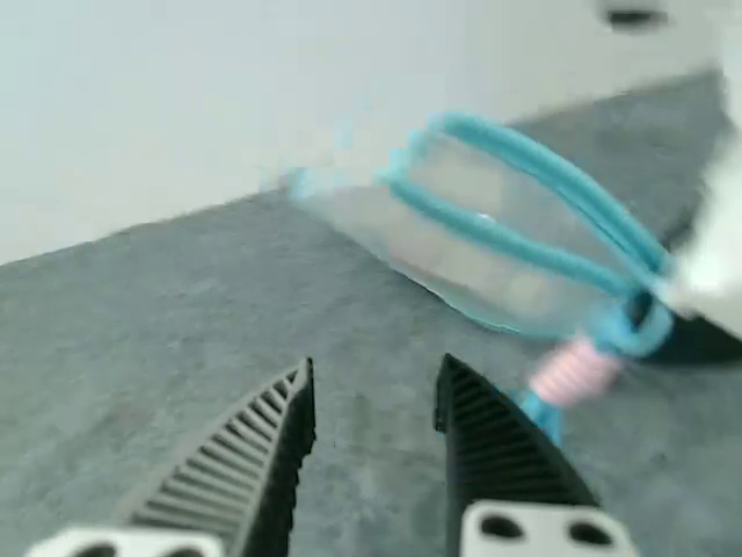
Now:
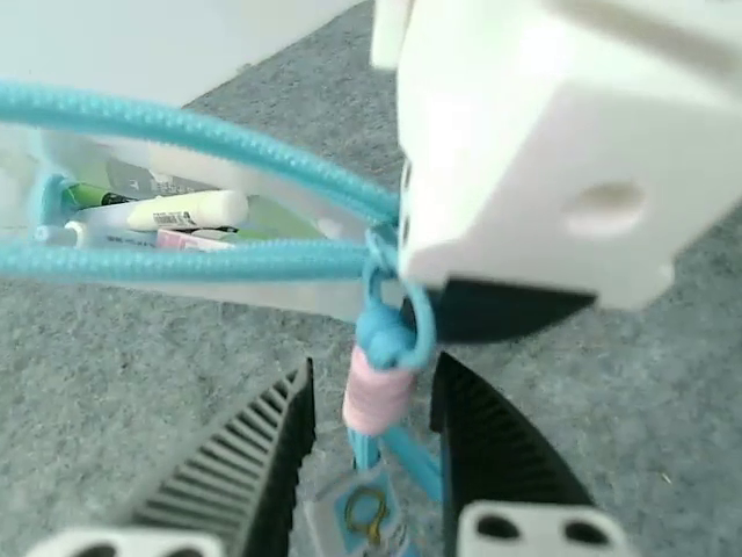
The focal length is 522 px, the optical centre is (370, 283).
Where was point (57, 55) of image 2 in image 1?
[311, 78]
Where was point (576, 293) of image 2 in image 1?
on the gripper
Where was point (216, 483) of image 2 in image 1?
on the gripper
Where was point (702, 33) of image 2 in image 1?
out of view
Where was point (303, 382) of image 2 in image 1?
on the gripper
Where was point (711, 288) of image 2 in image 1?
out of view
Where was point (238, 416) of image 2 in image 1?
on the gripper
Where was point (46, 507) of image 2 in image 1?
hidden
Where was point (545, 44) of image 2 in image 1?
out of view
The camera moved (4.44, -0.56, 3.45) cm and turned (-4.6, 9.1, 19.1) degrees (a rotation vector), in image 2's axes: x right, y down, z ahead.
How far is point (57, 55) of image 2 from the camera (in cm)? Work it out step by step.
Same point in image 1: (311, 78)
Lens distortion: small
Corrected for the turn = (311, 78) rotated by (4.6, -9.1, -19.1) degrees = (145, 66)
Parallax in x = 145 − 57 = 88 px
Pixels from centre = 145 − 370 = -225 px
Depth = (focal length × move right − pixels from centre × move ahead) / parallax = (522 × 4.44 − (-225) × 3.45) / 88 = (2317.68 − (-776.25)) / 88 = 3093.93 / 88 = 35.2 cm
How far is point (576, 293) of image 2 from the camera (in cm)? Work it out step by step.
Same point in image 1: it moves with the camera, so can't triangulate
Estimated depth ≈ 7.6 cm
